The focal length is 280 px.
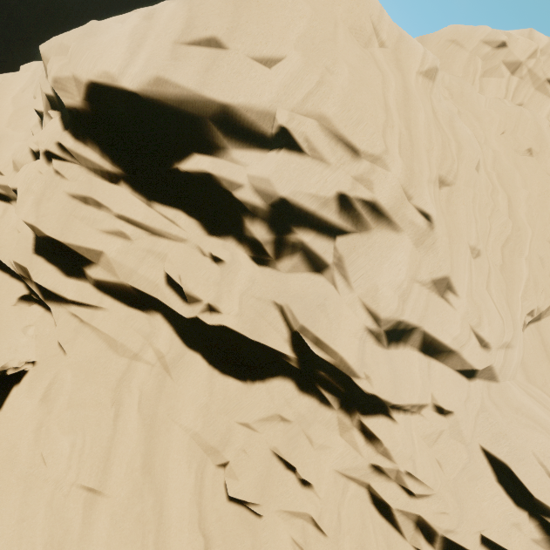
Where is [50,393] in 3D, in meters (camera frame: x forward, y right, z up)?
(8.40, -6.78, -3.58)

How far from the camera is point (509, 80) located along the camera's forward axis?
1523 centimetres

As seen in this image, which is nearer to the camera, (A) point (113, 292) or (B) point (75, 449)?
(B) point (75, 449)

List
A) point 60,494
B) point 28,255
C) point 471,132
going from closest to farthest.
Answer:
point 60,494
point 28,255
point 471,132

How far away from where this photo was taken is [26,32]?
31.5 metres

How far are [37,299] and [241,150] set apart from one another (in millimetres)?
9466

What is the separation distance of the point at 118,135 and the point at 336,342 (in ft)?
26.5

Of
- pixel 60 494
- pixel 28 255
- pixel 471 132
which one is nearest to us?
pixel 60 494

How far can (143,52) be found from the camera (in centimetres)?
653

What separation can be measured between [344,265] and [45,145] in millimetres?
9465

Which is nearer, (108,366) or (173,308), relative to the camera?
(173,308)

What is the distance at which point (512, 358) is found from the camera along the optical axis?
905cm

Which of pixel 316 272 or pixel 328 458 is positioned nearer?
pixel 316 272

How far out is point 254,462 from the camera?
8543 millimetres

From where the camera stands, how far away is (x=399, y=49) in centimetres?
810

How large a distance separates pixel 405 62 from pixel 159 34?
22.1ft

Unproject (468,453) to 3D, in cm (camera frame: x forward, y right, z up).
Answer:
(806, 557, -515)

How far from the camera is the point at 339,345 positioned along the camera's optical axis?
22.7 ft

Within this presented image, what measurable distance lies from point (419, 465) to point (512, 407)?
11.6ft

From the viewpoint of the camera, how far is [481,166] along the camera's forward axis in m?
9.73

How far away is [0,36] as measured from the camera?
31.1 m

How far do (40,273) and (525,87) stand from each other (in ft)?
80.2

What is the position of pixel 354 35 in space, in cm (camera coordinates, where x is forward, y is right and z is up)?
(754, 214, 648)
